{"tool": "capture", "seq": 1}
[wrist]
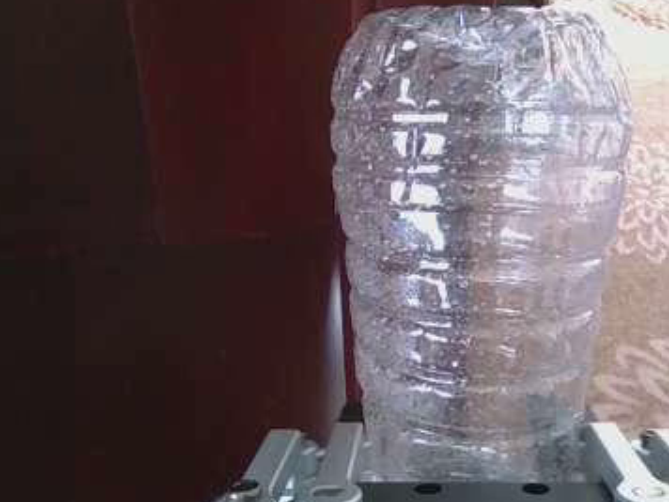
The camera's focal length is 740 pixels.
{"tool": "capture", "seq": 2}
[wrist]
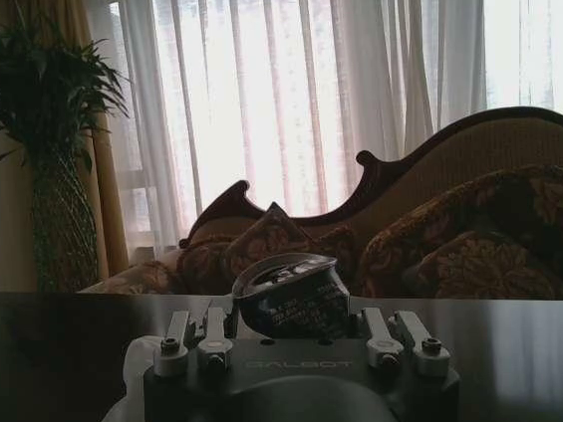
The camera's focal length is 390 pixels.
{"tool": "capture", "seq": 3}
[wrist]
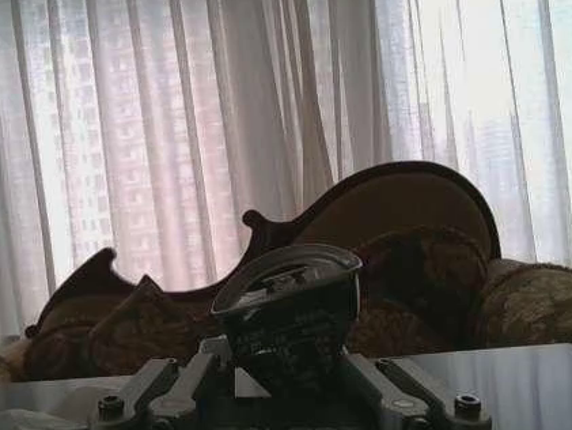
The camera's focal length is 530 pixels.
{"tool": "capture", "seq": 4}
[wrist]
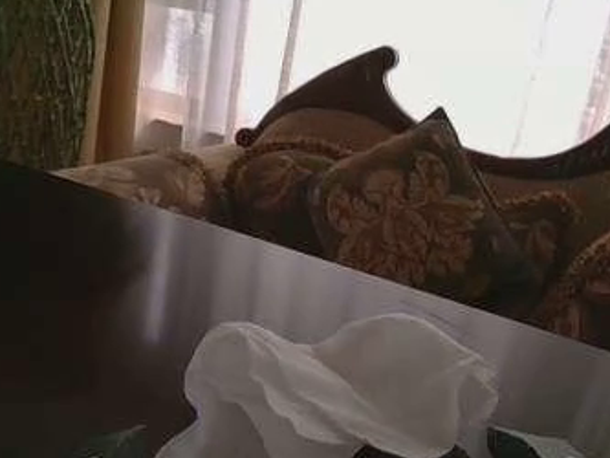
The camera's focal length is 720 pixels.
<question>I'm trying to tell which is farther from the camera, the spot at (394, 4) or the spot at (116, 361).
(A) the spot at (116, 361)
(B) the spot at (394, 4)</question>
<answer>(B) the spot at (394, 4)</answer>
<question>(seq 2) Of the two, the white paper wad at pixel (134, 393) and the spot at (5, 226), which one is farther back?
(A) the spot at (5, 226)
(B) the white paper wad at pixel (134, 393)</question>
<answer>(A) the spot at (5, 226)</answer>
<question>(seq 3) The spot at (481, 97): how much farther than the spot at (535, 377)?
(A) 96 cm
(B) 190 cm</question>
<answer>(B) 190 cm</answer>
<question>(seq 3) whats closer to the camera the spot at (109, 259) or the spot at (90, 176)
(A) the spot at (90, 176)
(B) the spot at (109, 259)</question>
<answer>(B) the spot at (109, 259)</answer>
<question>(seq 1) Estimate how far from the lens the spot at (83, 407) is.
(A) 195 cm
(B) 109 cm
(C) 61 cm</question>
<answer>(C) 61 cm</answer>
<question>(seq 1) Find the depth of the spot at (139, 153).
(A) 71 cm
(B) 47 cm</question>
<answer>(A) 71 cm</answer>
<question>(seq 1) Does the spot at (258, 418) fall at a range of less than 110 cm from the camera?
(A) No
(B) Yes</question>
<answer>(B) Yes</answer>
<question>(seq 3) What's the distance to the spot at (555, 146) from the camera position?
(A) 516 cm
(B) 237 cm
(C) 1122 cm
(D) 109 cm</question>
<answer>(B) 237 cm</answer>
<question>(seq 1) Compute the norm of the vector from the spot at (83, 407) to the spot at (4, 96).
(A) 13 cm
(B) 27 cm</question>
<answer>(B) 27 cm</answer>
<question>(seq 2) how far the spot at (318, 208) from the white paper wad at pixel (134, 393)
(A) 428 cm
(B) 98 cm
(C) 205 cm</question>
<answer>(C) 205 cm</answer>
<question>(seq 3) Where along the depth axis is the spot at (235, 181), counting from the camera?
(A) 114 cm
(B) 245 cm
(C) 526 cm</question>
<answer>(B) 245 cm</answer>
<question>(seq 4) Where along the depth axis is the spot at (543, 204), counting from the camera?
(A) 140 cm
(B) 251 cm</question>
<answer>(A) 140 cm</answer>
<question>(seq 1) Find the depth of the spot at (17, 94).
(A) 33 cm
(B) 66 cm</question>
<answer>(B) 66 cm</answer>
